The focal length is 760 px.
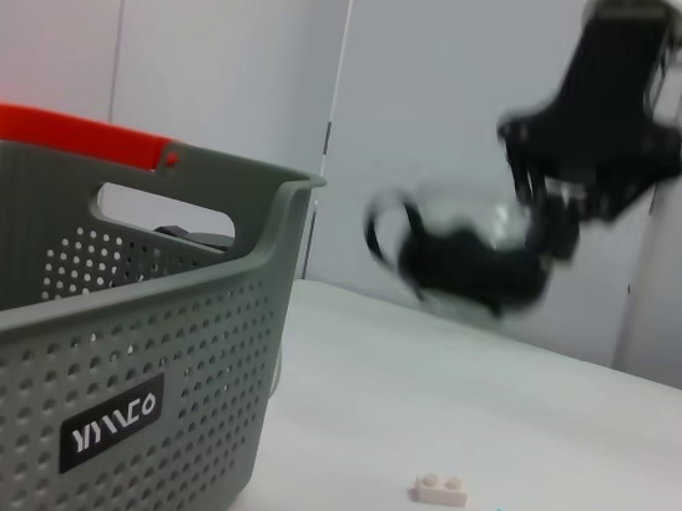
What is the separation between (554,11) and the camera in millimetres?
858

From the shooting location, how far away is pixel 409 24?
3.009 ft

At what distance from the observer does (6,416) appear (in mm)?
250

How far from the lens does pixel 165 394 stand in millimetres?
328

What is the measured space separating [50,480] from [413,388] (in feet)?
1.471

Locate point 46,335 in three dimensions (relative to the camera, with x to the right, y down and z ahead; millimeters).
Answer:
(-97, 27, 254)

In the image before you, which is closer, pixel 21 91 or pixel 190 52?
pixel 21 91

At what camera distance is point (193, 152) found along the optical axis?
491 millimetres

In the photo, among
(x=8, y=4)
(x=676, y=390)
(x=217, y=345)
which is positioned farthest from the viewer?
(x=676, y=390)

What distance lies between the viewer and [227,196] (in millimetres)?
481

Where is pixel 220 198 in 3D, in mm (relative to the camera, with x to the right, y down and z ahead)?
(-77, -36, 484)

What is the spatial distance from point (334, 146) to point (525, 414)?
0.447 meters

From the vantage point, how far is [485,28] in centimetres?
88.7

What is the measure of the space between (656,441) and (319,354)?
312 millimetres

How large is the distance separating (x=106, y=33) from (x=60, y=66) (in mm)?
53

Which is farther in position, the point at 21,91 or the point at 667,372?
the point at 667,372

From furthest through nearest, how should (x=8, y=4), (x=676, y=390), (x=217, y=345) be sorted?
(x=676, y=390) > (x=8, y=4) > (x=217, y=345)

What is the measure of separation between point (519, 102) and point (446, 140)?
0.094 meters

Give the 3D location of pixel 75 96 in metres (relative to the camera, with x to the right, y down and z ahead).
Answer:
(-0.203, -0.122, 0.590)

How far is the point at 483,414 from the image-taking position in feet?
2.154

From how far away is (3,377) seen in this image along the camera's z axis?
244 millimetres

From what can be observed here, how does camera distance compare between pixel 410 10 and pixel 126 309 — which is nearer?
pixel 126 309

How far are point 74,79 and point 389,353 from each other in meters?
0.390
